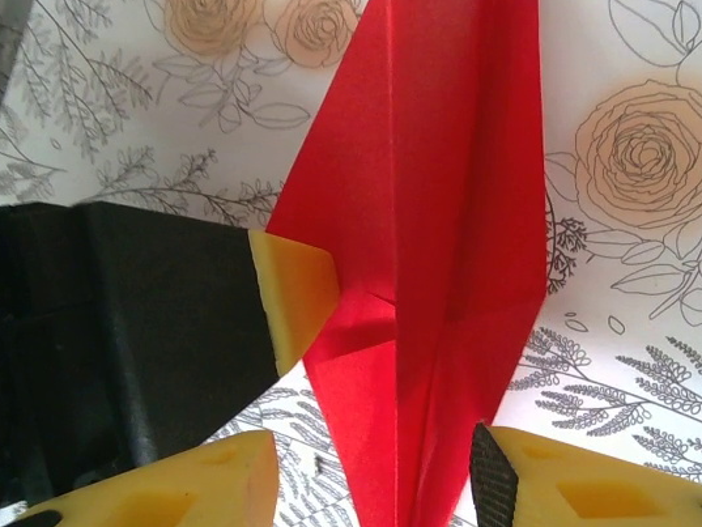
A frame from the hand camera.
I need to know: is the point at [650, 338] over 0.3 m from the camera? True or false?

false

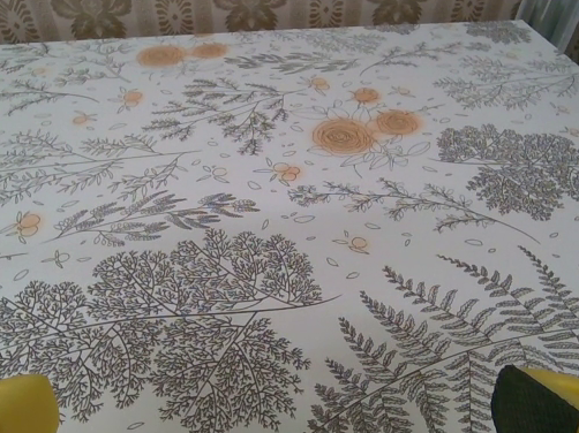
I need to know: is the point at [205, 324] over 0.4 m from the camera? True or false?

false

